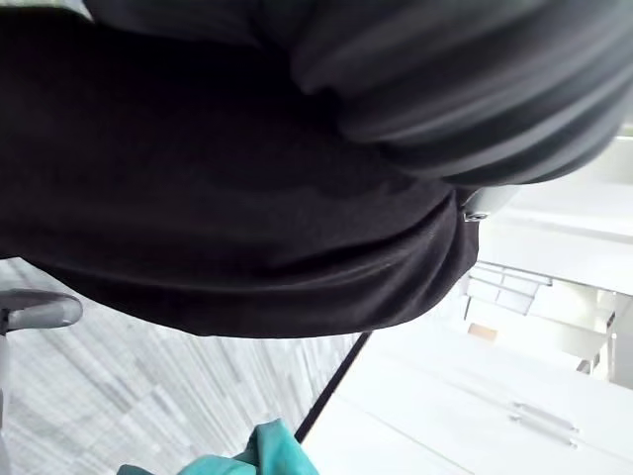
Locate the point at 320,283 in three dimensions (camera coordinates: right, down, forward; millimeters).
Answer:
(-2, 13, 104)

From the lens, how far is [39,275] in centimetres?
57.4

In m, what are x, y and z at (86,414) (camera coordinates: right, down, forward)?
(-0.569, 0.398, 0.709)

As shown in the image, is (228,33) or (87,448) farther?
(87,448)

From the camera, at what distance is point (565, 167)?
7.2 cm

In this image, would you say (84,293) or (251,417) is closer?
(84,293)

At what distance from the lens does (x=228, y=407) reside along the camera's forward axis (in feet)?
3.706

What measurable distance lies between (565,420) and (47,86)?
7.012 ft

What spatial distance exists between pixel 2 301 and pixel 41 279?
6.6 cm

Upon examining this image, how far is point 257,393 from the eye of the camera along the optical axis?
1263 millimetres

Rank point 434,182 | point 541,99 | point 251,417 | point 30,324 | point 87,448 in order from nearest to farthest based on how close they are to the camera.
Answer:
point 541,99 < point 434,182 < point 30,324 < point 87,448 < point 251,417

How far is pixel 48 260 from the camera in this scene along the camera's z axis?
10.2 cm

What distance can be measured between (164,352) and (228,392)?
371mm

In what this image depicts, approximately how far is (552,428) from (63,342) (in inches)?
79.70

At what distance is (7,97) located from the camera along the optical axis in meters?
0.072

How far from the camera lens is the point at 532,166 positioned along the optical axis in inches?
2.66

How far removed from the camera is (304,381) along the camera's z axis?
5.161 ft

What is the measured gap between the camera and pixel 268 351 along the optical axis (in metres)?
1.241

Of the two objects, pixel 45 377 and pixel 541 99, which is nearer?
pixel 541 99

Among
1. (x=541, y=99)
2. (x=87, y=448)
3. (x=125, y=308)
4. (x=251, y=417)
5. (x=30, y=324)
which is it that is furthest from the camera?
(x=251, y=417)

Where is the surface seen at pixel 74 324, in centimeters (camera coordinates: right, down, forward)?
(-54.0, 16.6, 64.4)

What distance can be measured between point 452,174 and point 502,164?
0.034 ft
